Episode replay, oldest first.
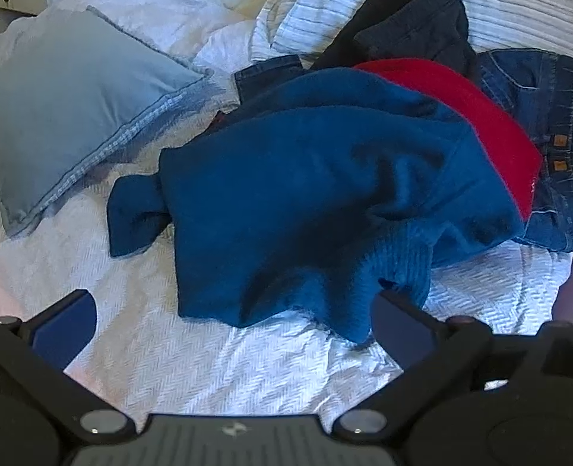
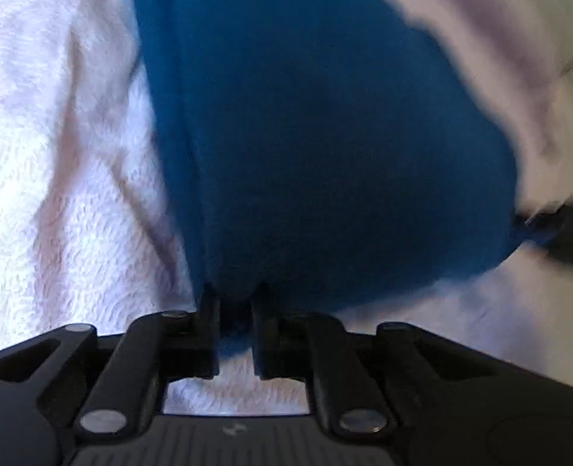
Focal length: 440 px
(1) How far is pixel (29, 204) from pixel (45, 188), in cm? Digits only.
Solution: 0.9
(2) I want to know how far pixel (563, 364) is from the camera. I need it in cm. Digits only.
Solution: 40.3
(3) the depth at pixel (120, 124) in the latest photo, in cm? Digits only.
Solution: 17.9
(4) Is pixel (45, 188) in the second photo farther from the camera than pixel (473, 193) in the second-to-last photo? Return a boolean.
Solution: False
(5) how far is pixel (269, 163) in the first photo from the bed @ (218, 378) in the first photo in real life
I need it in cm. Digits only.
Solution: 28.9
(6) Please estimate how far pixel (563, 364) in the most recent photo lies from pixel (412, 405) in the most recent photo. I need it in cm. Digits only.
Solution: 44.8
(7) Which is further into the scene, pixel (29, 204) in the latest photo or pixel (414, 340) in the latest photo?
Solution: pixel (29, 204) in the latest photo
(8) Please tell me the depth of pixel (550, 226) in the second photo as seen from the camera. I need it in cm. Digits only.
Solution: 28.0
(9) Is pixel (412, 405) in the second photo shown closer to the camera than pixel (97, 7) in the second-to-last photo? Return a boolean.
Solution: True
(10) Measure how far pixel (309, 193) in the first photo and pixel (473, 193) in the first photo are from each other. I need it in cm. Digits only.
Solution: 21.3
